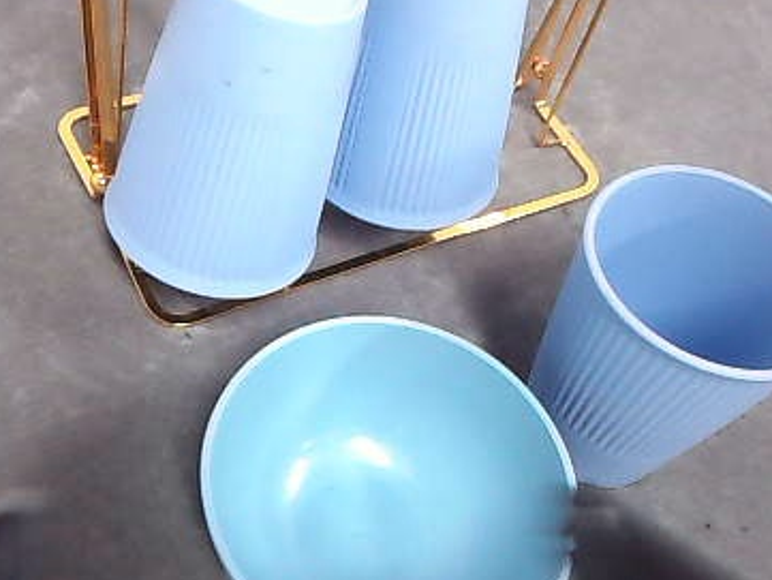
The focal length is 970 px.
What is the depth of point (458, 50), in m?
0.334
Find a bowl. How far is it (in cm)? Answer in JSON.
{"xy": [390, 482], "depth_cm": 35.6}
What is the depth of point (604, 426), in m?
0.338
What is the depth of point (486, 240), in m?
0.447
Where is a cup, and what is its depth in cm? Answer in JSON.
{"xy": [702, 296], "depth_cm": 35.8}
